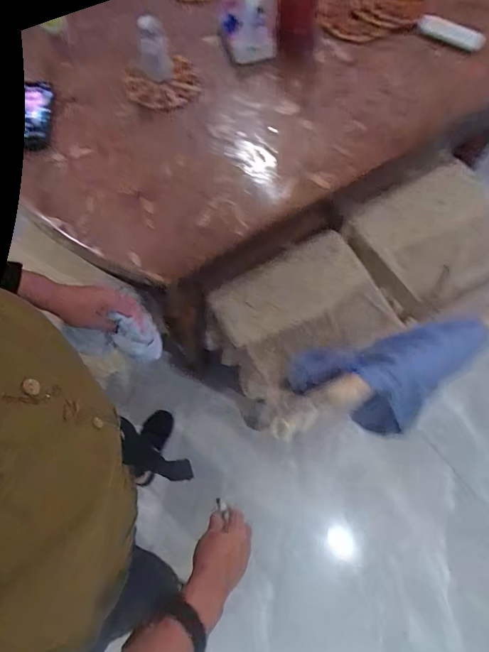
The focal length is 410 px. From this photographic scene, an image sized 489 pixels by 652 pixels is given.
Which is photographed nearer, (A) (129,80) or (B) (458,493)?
(A) (129,80)

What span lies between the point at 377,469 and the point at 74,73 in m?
1.37

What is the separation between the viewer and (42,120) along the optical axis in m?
0.84

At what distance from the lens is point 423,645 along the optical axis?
117.5 centimetres

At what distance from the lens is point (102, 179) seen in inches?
31.62

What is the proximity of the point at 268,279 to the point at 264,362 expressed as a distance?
23.1 centimetres

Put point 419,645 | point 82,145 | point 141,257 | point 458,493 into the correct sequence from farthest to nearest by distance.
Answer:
point 458,493 → point 419,645 → point 82,145 → point 141,257

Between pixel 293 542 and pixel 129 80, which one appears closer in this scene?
pixel 129 80

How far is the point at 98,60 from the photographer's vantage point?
91.3 cm

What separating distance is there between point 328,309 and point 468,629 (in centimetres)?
110.9

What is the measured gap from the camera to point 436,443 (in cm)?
138.8

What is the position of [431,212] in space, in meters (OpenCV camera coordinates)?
(0.531, -0.323, 1.179)

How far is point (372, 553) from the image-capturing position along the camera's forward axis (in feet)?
4.14

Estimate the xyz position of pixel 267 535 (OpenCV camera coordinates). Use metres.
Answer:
(0.072, 0.655, 1.291)

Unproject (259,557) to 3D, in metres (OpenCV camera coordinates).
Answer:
(0.044, 0.706, 1.263)

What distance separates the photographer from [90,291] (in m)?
0.60

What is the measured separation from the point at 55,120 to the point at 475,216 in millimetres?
1090

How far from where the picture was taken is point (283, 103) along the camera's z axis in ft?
2.93

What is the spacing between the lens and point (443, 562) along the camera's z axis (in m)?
1.28

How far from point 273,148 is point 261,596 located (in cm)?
122.1

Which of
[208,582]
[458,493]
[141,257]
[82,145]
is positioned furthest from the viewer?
[458,493]

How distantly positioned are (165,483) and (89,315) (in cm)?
87.7
